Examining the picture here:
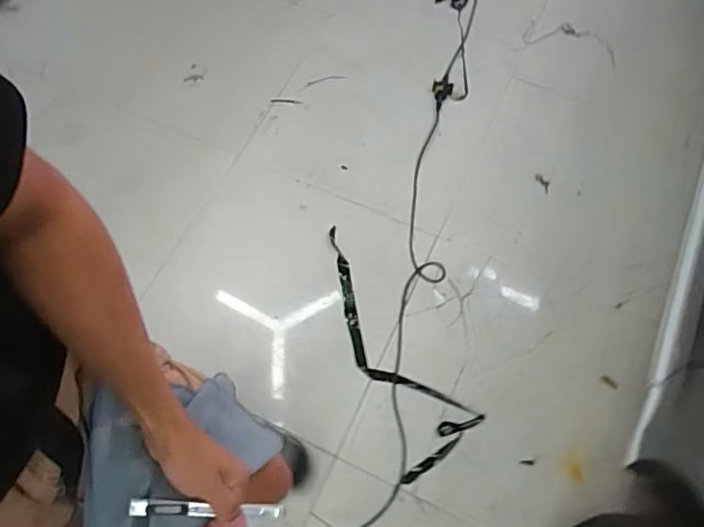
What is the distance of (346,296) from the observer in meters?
1.34

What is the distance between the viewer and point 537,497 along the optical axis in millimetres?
1146

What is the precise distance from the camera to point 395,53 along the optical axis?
1.67 meters

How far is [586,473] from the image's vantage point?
3.803 feet

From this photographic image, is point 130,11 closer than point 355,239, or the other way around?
point 355,239

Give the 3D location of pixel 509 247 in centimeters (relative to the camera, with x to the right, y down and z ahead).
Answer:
(40.7, -4.0, 138.9)

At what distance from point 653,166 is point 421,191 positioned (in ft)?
2.14

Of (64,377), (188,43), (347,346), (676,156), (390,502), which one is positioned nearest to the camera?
(64,377)

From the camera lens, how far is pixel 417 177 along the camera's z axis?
4.864 feet

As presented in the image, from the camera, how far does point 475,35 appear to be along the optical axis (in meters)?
1.72

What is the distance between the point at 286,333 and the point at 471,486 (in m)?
0.54

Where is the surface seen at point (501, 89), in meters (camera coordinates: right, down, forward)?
(0.455, -0.530, 1.634)

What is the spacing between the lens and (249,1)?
5.685 ft

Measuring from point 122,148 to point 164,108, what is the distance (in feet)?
0.56

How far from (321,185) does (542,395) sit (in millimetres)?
774

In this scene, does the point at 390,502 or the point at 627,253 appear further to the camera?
the point at 627,253

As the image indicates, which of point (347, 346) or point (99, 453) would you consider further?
point (347, 346)

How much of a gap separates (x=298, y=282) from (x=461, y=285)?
0.41m

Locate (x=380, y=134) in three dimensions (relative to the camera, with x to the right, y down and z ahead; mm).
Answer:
(82, -370, 1537)

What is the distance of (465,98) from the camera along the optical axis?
161.4 cm

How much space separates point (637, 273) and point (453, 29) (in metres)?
0.95

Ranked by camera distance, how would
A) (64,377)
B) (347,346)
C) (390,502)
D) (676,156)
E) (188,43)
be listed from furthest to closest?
1. (188,43)
2. (676,156)
3. (347,346)
4. (390,502)
5. (64,377)

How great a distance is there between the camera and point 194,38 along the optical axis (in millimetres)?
1673
